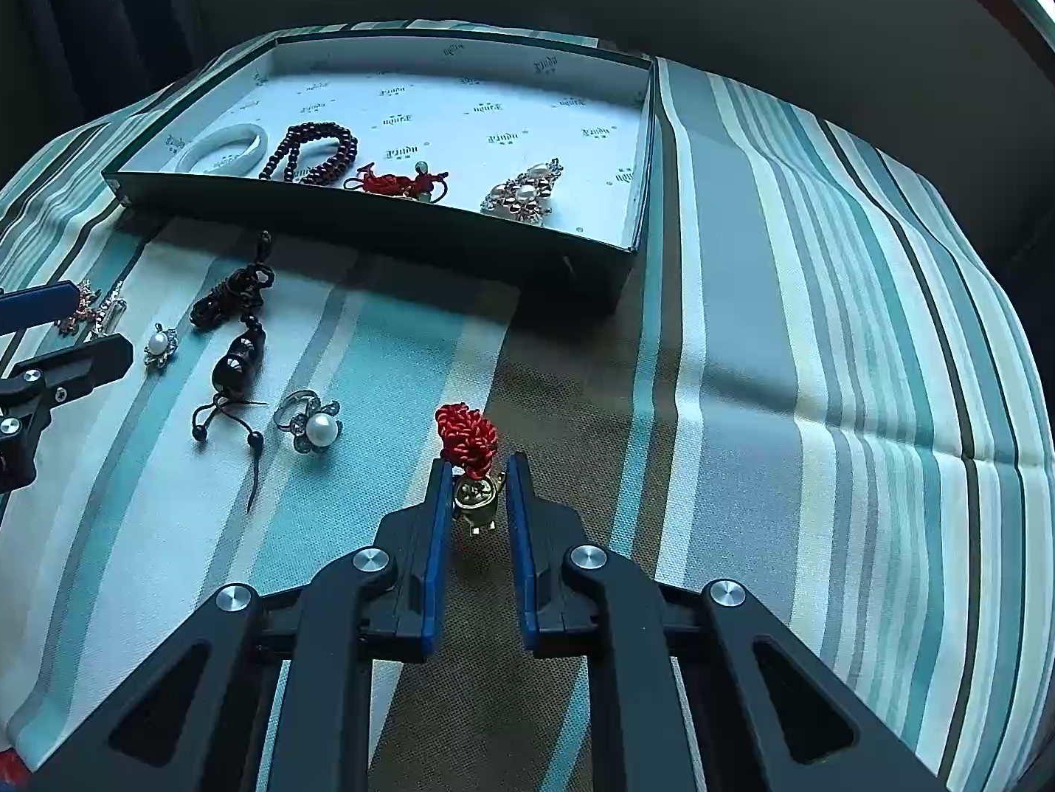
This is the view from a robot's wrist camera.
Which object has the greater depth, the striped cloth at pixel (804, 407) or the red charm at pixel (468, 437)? The striped cloth is the farther one.
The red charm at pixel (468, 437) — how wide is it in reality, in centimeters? My estimate is 1.5 centimeters.
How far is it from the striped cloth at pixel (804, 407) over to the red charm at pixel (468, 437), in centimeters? It comes to 14.3 centimeters.
